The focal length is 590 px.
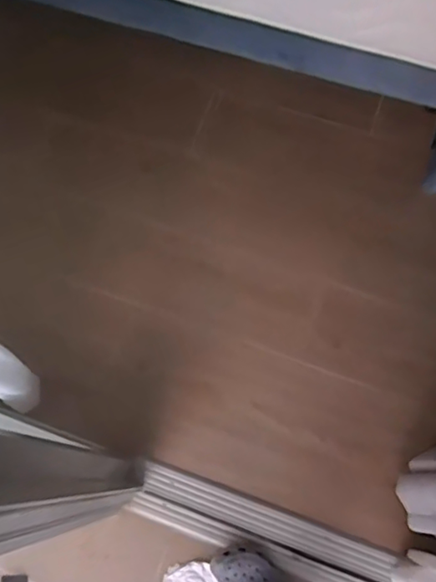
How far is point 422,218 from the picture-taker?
1406mm

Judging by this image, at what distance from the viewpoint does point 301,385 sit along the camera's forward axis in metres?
1.297

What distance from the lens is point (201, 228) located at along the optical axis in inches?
58.31

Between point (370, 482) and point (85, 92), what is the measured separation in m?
1.152

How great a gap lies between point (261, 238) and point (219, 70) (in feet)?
1.446

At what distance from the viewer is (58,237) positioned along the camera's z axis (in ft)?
4.839

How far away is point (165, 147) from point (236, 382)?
24.91 inches

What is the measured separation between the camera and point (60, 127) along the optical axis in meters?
1.546

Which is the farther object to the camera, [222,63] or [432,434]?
[222,63]

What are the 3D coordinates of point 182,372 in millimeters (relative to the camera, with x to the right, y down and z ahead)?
(-79, 179, 1286)

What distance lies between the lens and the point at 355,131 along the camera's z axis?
1.516 m

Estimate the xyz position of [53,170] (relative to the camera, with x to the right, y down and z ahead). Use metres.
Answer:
(-0.423, -0.306, 1.521)

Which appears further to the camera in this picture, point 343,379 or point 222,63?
point 222,63

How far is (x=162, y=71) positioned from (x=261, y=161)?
0.333 meters

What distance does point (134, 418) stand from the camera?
4.171 ft

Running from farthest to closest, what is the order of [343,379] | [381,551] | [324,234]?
[324,234] > [343,379] > [381,551]

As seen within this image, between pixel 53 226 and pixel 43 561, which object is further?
pixel 53 226

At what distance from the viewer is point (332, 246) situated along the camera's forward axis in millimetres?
1428

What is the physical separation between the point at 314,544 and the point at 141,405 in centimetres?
46.4

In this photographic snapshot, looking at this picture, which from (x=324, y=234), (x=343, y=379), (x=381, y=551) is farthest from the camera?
(x=324, y=234)

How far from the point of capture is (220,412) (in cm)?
127.3

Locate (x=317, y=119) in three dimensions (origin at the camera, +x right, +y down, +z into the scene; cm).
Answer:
(24.8, -42.6, 153.3)

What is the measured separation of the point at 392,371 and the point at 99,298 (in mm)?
683
